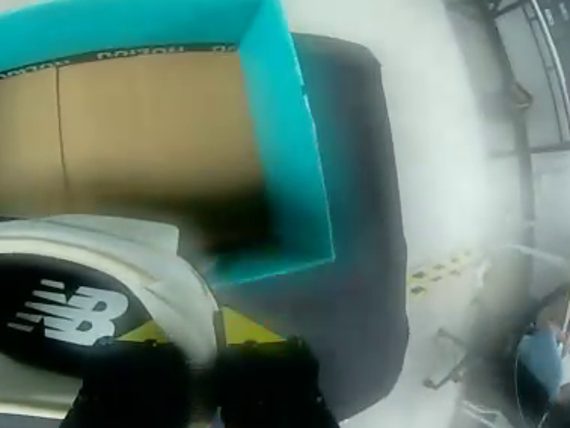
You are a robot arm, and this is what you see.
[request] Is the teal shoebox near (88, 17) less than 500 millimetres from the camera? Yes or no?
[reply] yes
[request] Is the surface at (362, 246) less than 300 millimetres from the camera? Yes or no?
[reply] no
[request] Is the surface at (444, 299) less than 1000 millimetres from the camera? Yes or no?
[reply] no
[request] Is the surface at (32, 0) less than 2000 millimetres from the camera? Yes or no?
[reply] yes
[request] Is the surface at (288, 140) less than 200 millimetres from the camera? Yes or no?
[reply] no
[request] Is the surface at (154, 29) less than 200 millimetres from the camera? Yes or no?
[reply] no
